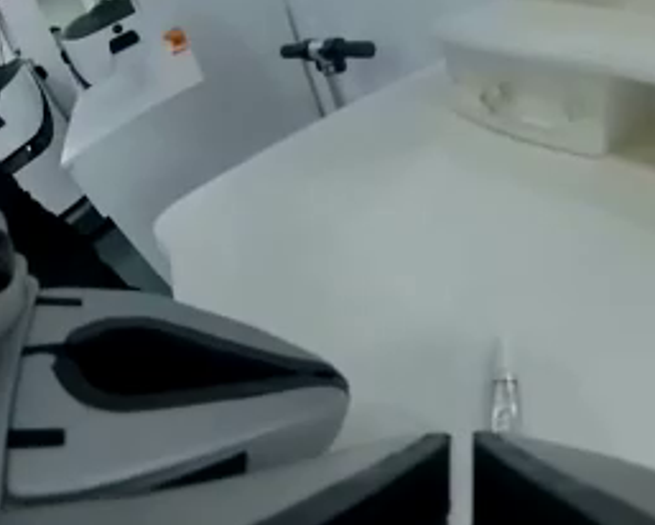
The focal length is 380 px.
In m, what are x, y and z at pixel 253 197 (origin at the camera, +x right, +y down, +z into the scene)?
(-0.069, -0.059, 0.369)

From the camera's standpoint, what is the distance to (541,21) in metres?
0.258

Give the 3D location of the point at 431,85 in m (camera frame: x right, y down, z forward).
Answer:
(0.115, -0.214, 0.425)

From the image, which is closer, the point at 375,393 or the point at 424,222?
the point at 375,393

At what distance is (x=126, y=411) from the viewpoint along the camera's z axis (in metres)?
0.102

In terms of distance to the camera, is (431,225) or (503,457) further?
(431,225)

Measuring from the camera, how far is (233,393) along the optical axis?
0.120 m

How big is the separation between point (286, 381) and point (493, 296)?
5.04 inches

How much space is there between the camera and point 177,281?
1.051 ft

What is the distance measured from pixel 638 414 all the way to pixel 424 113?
13.55 inches

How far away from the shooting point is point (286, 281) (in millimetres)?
274

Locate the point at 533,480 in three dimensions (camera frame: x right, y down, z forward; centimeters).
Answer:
(4.1, 4.9, 7.0)

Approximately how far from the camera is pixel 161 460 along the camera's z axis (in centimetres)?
9.3

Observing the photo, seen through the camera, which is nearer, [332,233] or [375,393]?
[375,393]

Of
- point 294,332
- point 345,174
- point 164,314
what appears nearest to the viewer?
point 164,314

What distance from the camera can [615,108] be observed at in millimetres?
214

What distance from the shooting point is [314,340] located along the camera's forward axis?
0.230m

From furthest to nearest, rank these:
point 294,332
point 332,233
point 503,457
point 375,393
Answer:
point 332,233, point 294,332, point 375,393, point 503,457

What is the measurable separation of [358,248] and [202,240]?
149mm

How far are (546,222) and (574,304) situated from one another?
0.069 m

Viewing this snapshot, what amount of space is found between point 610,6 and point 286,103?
2.570 feet

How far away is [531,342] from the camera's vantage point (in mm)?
175

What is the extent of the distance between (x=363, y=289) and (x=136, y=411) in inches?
6.30
